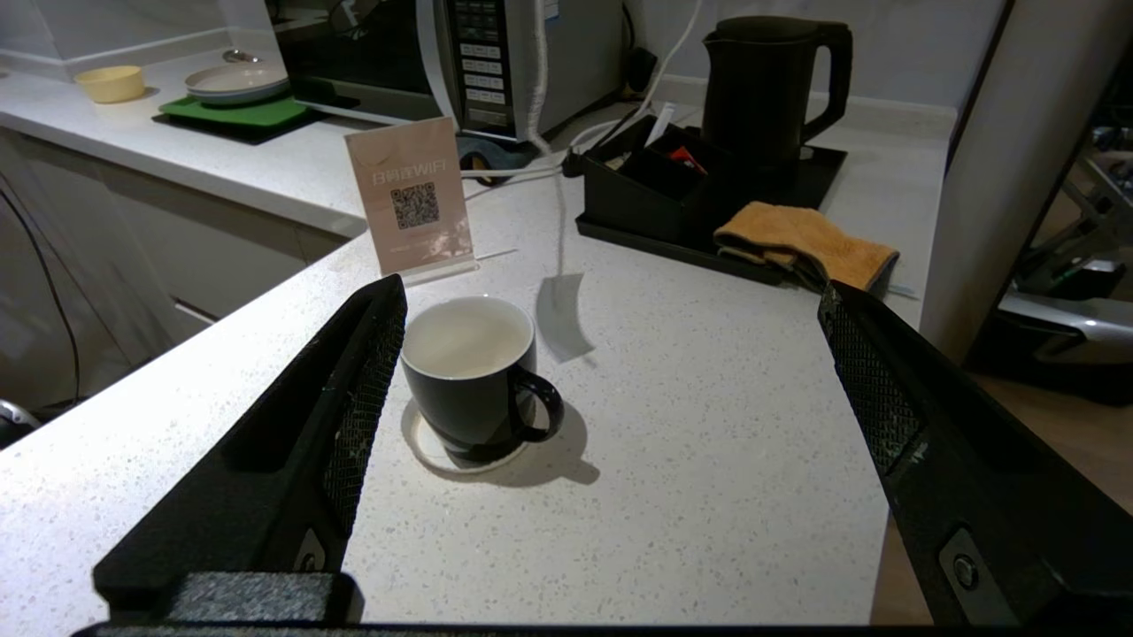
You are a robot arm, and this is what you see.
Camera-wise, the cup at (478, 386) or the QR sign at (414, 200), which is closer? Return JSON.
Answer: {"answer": "cup"}
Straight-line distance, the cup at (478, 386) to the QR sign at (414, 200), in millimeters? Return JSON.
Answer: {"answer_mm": 279}
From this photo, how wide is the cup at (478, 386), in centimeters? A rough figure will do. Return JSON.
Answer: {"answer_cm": 8}
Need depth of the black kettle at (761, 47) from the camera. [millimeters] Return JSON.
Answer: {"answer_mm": 625}
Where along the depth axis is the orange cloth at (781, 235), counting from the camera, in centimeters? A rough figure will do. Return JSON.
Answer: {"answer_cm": 58}
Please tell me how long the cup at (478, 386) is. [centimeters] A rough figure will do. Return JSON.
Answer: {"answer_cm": 12}
